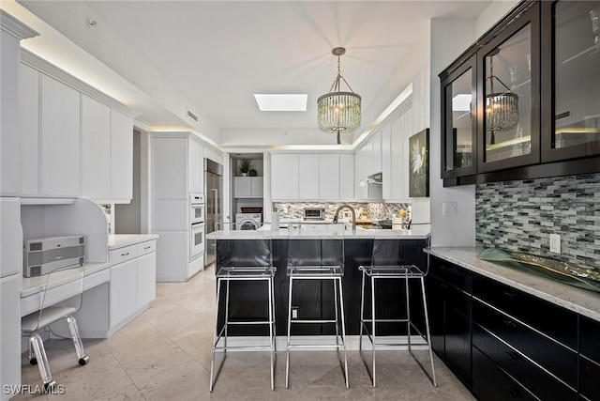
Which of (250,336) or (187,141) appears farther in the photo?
(187,141)

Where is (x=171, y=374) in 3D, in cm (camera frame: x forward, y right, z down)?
(236, -101, 135)

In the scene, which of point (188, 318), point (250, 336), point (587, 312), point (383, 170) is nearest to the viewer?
point (587, 312)

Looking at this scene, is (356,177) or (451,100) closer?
(451,100)

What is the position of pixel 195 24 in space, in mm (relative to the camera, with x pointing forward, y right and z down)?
(2719, -941, -1578)

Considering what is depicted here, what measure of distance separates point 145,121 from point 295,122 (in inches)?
107

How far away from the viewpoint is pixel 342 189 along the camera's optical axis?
6508mm

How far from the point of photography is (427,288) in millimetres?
2668

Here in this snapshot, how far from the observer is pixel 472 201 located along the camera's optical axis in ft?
8.86

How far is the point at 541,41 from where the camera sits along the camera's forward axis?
1.62 meters

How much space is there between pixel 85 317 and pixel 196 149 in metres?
3.14

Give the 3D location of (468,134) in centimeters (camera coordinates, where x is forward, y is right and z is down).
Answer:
(233, 130, -51)

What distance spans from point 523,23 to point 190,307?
413 cm

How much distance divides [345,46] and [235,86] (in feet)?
5.80

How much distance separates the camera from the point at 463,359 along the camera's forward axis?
83.4 inches

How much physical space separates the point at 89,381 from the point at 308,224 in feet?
7.20

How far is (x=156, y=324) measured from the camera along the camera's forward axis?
331 cm

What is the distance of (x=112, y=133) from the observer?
135 inches

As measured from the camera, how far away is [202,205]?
18.2ft

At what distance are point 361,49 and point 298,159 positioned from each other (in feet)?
11.7

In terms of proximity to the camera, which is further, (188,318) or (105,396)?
(188,318)

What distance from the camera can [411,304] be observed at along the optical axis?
2.75 meters

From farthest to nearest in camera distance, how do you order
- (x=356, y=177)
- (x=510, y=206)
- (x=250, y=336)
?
(x=356, y=177) > (x=250, y=336) > (x=510, y=206)
